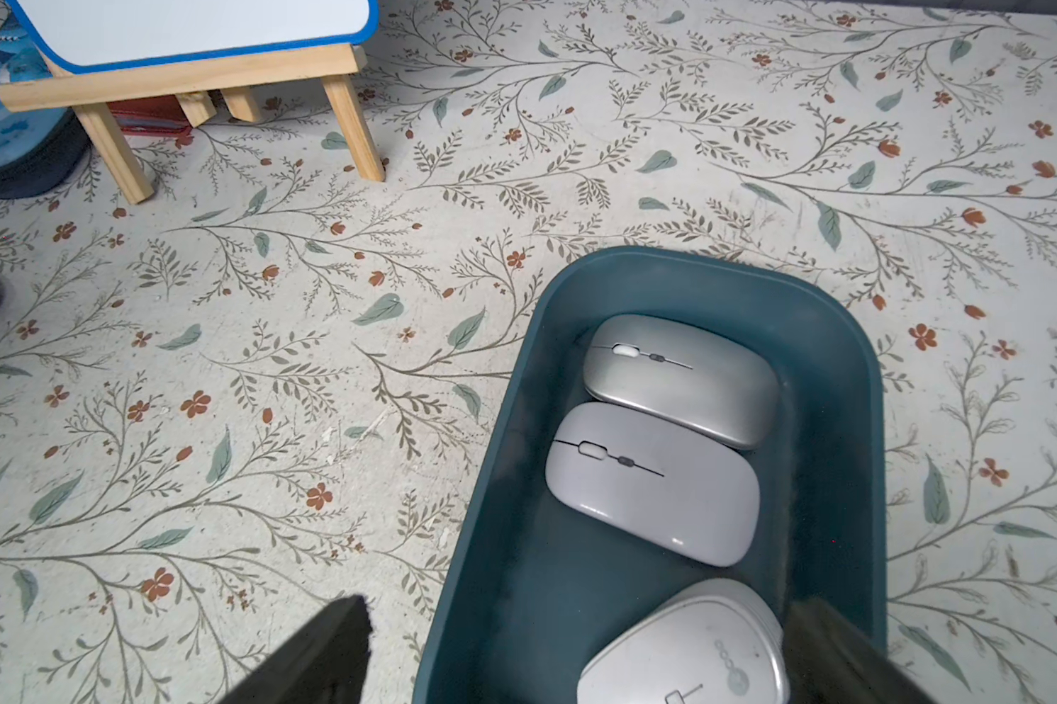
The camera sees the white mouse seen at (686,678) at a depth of 197mm.
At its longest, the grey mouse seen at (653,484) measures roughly 109mm.
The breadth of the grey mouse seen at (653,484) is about 56mm.
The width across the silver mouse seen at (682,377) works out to 54mm.
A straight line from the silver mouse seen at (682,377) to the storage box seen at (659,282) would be 52mm long.
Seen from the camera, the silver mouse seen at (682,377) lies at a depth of 261mm.
